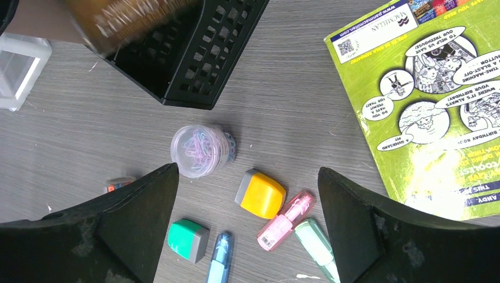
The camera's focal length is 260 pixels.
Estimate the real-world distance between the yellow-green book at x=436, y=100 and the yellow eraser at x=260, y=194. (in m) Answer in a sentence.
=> The actual distance between the yellow-green book at x=436, y=100 and the yellow eraser at x=260, y=194 is close to 0.189 m.
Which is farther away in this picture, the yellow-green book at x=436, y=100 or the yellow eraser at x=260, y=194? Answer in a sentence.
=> In this photo, of the yellow-green book at x=436, y=100 and the yellow eraser at x=260, y=194, the more distant one is the yellow eraser.
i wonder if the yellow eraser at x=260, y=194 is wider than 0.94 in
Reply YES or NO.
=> YES.
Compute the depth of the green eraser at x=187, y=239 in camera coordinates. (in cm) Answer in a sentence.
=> The depth of the green eraser at x=187, y=239 is 33.2 cm.
